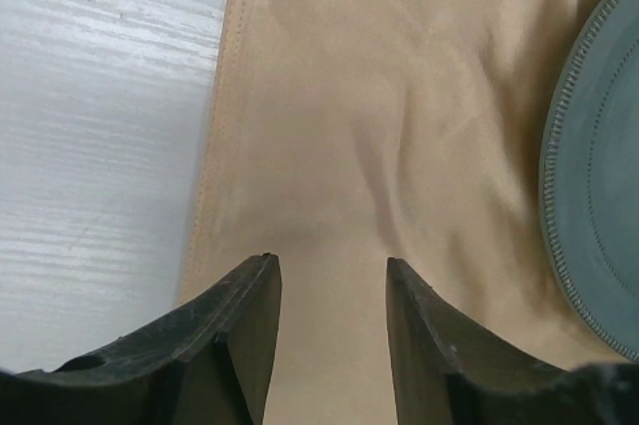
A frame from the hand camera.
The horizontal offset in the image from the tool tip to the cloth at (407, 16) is 2.8 centimeters to the right.
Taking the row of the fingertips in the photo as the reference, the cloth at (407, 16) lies above it.
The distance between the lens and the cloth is 21.0 centimeters.
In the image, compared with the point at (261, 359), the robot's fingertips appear higher.
